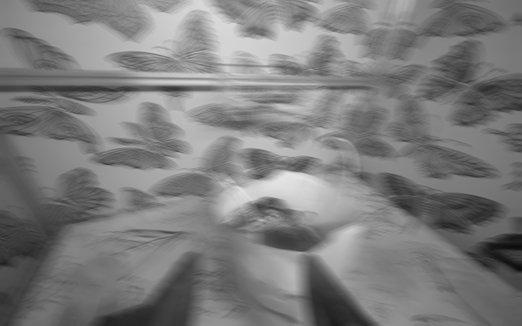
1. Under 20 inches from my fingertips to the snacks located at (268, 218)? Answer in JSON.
{"result": true}
